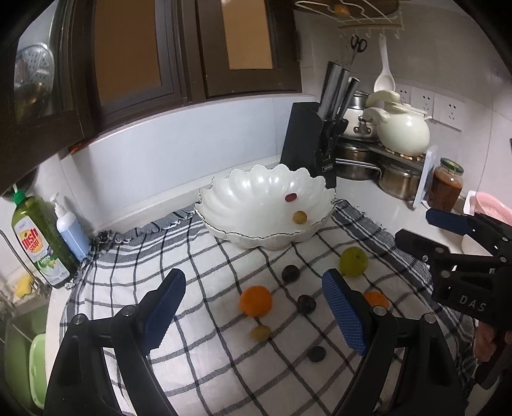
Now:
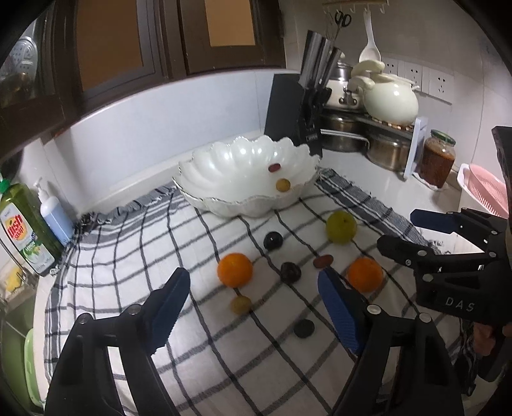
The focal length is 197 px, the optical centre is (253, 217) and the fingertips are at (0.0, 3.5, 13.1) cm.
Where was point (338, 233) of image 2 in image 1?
[350, 267]
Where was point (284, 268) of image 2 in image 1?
[301, 301]
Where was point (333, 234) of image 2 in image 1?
[346, 268]
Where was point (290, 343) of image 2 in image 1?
[304, 366]
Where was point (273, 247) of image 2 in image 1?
[291, 279]
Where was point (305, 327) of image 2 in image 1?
[318, 353]
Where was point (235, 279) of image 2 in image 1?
[256, 310]
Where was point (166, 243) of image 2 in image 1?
[187, 270]
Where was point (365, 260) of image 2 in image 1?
[373, 293]
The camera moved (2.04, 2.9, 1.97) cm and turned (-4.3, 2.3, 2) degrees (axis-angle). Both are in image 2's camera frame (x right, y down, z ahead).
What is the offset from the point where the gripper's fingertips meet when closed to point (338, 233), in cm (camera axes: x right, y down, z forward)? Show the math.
In image 1: (350, 267)
Lens distortion: too large to triangulate
Depth ≈ 25.4 cm
Right of the camera ≈ 11.7 cm
Down from the camera ≈ 2.1 cm
From the fingertips = (right, down, depth) - fingertips = (11.7, 2.1, 25.4) - (0.0, 3.5, 13.1) = (11.7, -1.4, 12.3) cm
Would the fingertips close on that exact spot? no
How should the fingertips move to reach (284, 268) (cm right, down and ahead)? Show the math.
In image 1: (301, 301)
Lens distortion: too large to triangulate
Depth ≈ 23.2 cm
Right of the camera ≈ 3.8 cm
Down from the camera ≈ 6.2 cm
From the fingertips = (right, down, depth) - fingertips = (3.8, 6.2, 23.2) - (0.0, 3.5, 13.1) = (3.8, 2.7, 10.1) cm
Would the fingertips close on that exact spot? no
